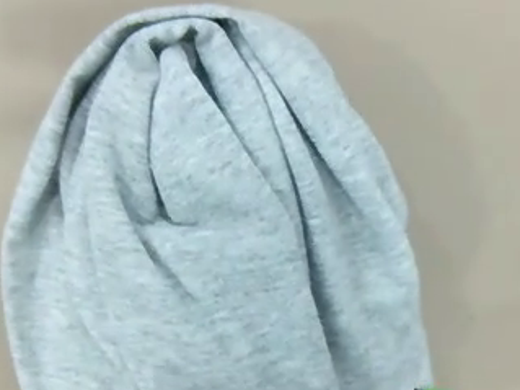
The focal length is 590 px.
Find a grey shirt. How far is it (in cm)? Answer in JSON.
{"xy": [214, 330], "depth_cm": 15.8}
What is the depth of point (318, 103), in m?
0.149
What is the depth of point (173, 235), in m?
0.153
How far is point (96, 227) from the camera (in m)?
0.153
